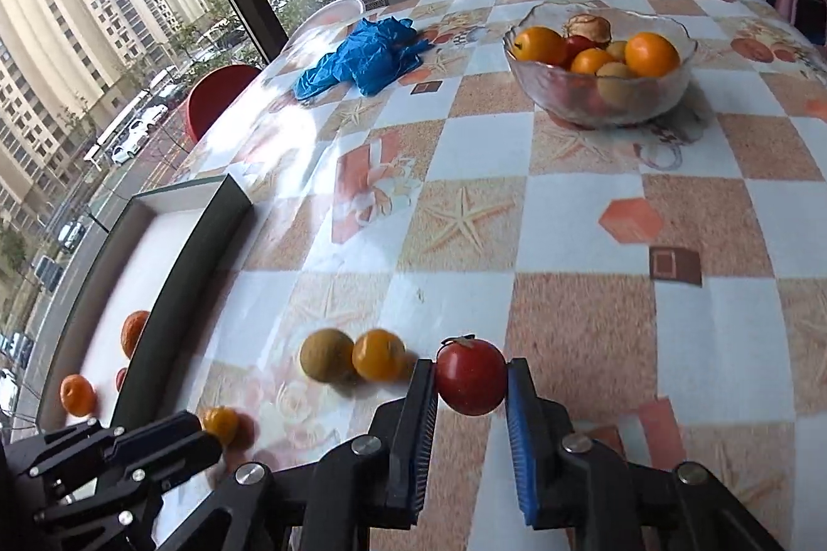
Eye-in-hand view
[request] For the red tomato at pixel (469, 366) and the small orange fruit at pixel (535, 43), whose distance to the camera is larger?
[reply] the small orange fruit
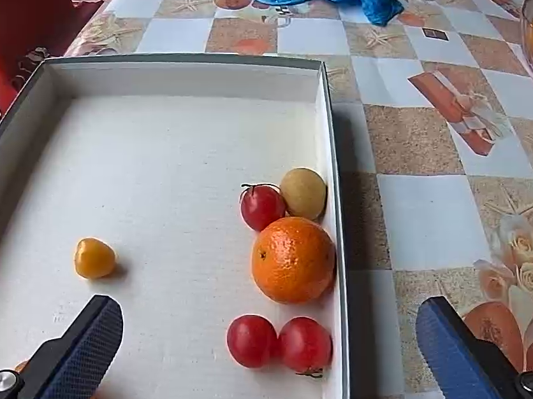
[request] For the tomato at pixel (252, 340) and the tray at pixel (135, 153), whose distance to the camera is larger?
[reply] the tray
